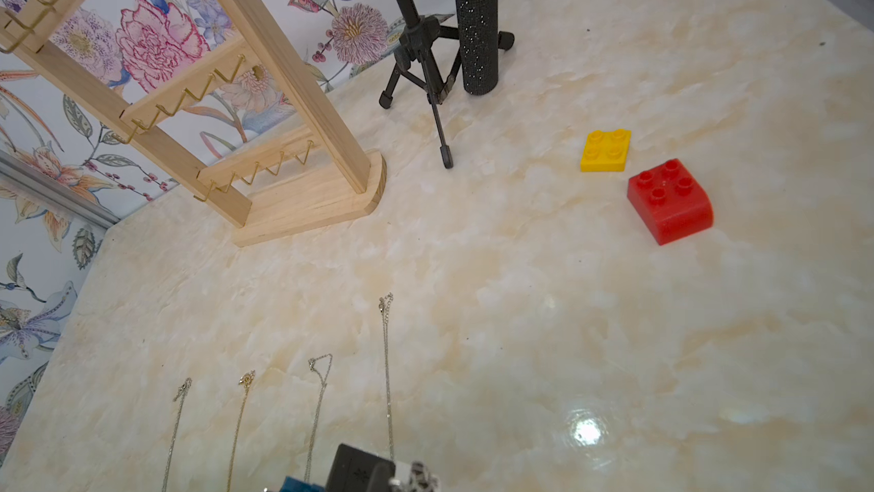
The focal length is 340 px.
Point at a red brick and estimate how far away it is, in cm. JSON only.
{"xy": [670, 203], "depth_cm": 23.2}
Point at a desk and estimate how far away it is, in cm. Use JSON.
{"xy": [609, 370], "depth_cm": 22.5}
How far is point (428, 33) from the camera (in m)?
0.342
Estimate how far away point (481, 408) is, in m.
0.252
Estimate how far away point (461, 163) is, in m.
0.362
